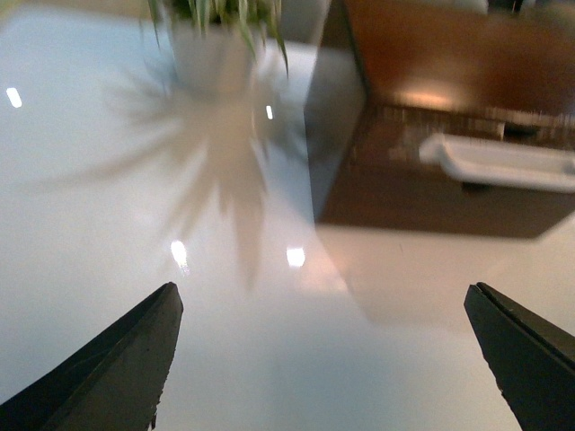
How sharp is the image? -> The image is blurry, especially in the background, and the gripper fingers are the clearest part.
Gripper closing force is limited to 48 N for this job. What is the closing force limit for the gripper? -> 48 N
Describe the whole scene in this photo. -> A pale, shiny surface fills most of the view, with a green-leaved plant in a light pot near the top and a dark brown boxy object with a pale bar-shaped part at the upper right. Two dark gripper fingers reach in from the bottom left and right. Nothing is held between them.
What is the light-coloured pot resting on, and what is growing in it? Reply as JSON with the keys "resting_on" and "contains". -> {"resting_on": "pale shiny surface", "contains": "green plant"}
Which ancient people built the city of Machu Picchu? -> The Inca built Machu Picchu.
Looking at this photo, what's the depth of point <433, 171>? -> 38.4 centimeters
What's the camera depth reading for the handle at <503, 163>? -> 37.2 centimeters
